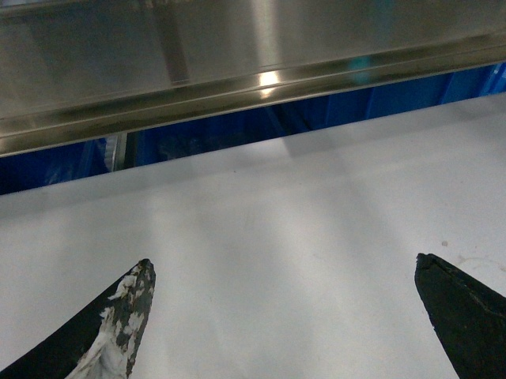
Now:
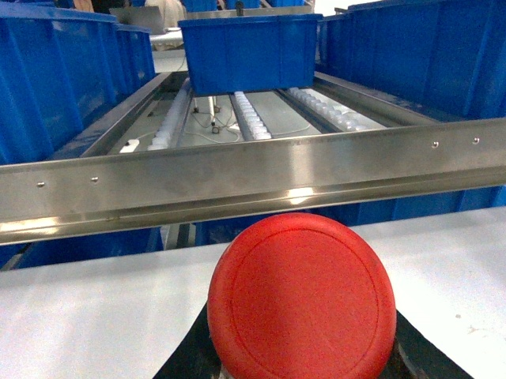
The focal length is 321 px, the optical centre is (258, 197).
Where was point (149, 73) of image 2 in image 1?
out of view
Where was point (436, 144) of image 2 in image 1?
out of view
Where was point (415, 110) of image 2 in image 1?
out of view
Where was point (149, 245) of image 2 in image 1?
[80, 167]
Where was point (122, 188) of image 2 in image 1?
out of view
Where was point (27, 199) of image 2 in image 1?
out of view
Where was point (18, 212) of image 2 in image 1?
out of view
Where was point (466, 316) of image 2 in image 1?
[454, 242]
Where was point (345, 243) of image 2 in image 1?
moved
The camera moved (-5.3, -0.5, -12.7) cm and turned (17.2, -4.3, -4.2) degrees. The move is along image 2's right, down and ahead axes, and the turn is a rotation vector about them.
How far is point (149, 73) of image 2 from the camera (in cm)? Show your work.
Same point in image 1: out of view, so can't triangulate
Estimated depth ~ 99.5 cm
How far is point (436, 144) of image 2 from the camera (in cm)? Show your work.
Same point in image 1: out of view, so can't triangulate
Estimated depth ~ 40.2 cm
